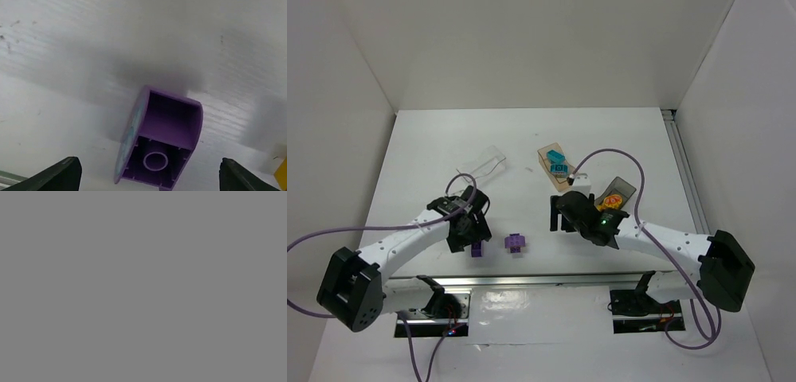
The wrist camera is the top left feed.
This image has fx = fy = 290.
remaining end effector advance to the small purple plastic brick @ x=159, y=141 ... 1.1 centimetres.
